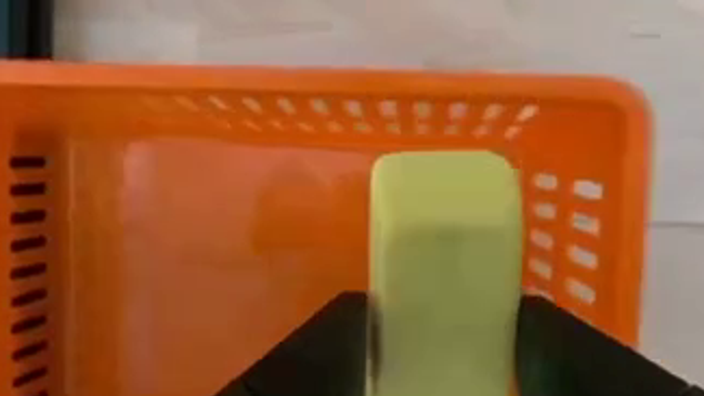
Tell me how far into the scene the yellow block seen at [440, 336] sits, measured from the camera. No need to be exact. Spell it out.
Ten centimetres
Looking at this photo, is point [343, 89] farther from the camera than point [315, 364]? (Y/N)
Y
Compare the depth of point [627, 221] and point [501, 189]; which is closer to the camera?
Point [501, 189]
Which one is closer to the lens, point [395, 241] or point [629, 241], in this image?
Point [395, 241]
